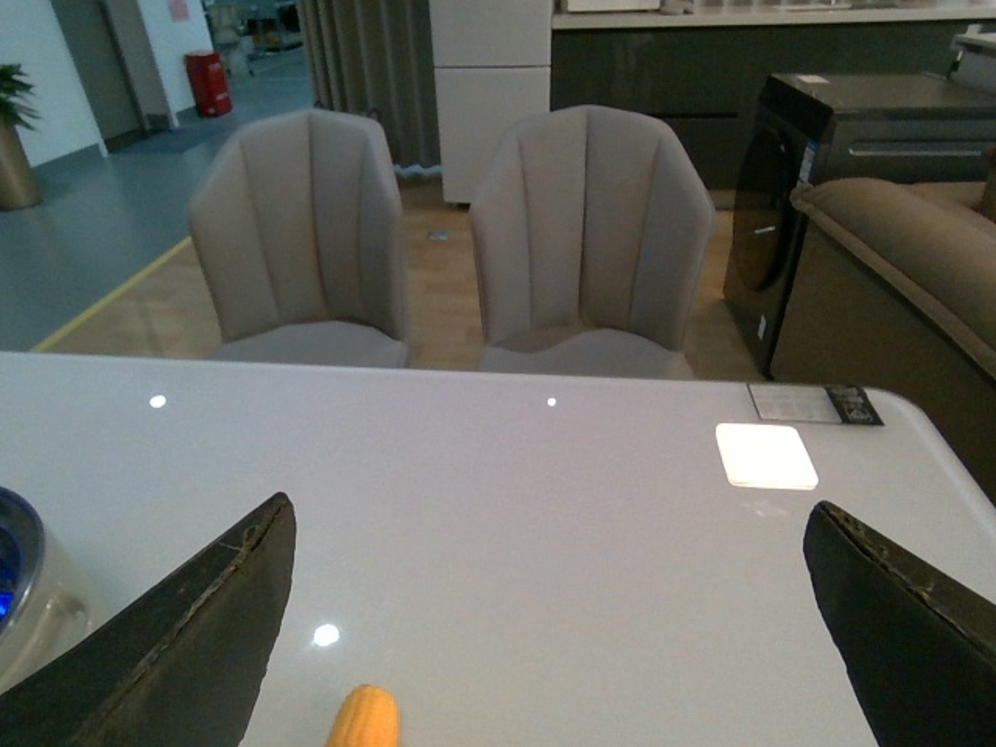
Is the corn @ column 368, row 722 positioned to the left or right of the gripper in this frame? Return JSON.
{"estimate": "left"}
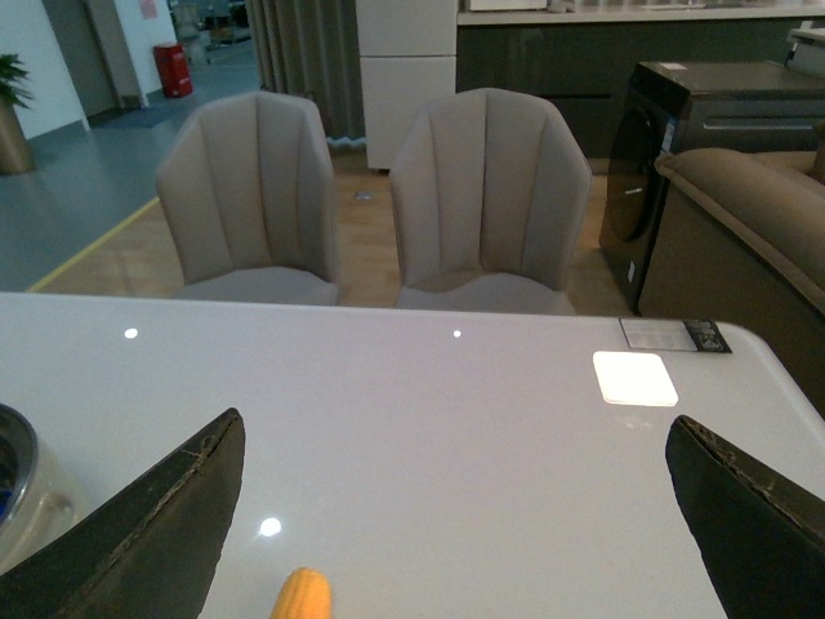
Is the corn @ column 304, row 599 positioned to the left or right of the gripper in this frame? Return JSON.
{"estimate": "left"}
